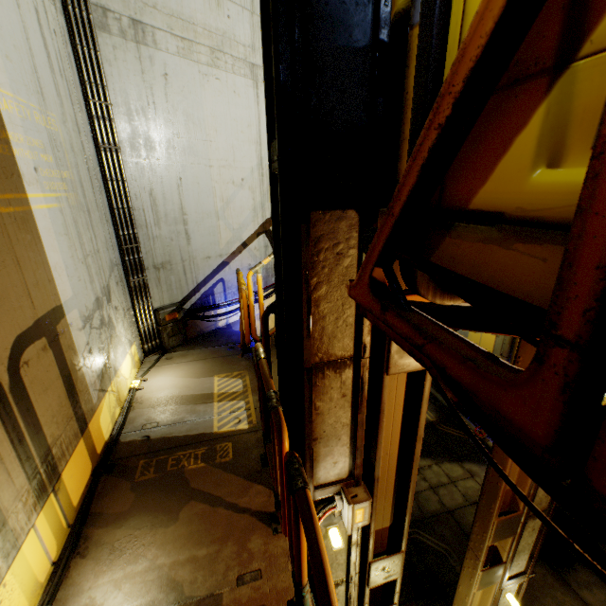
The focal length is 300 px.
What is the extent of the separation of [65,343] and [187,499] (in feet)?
6.42

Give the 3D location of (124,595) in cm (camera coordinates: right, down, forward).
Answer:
(-133, 218, 227)

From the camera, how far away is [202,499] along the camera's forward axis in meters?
2.96

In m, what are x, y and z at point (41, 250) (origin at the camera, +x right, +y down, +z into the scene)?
(-2.41, -0.48, 2.79)

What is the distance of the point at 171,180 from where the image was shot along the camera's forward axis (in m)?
5.29

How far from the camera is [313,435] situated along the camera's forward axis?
2.71 m

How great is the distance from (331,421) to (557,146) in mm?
2464

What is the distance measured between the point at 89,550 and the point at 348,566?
2.66m

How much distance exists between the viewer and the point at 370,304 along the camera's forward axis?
1522 millimetres

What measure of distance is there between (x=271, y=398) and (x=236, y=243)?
494 cm

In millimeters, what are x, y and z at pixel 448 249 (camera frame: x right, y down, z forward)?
(564, -208, 1177)

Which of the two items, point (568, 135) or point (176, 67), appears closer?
point (568, 135)

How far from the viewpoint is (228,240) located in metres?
6.45

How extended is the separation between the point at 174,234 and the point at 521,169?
559cm

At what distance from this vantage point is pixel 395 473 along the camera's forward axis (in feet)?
10.9

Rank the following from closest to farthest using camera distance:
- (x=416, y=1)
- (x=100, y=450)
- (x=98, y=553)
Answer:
(x=416, y=1), (x=98, y=553), (x=100, y=450)

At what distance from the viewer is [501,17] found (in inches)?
27.9

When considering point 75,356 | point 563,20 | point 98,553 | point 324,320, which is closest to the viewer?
point 563,20

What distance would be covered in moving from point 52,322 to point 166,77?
171 inches

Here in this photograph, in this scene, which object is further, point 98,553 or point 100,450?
point 100,450

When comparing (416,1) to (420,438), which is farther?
(420,438)

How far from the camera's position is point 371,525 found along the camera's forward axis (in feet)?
10.6

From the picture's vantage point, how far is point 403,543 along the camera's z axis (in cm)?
352
